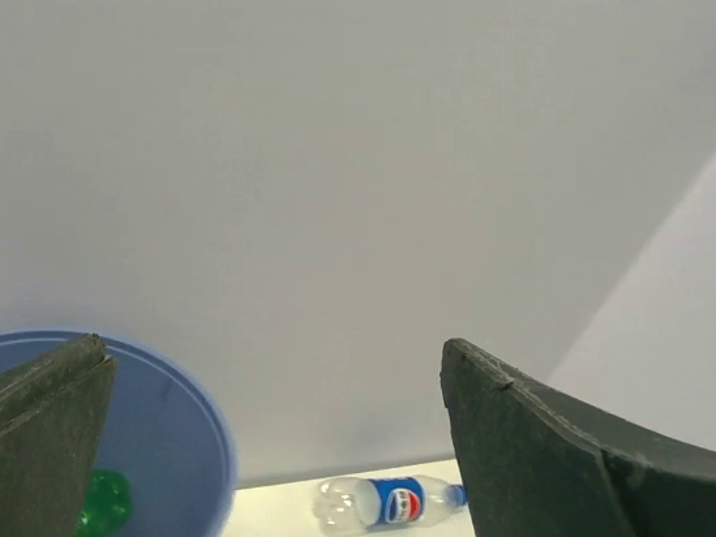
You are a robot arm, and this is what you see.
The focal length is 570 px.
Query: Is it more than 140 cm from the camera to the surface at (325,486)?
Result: no
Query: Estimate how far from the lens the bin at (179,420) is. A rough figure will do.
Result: 45 cm
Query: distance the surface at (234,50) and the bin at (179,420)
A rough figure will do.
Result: 29 cm
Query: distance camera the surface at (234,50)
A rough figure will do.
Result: 40 cm
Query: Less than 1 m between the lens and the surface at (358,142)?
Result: yes
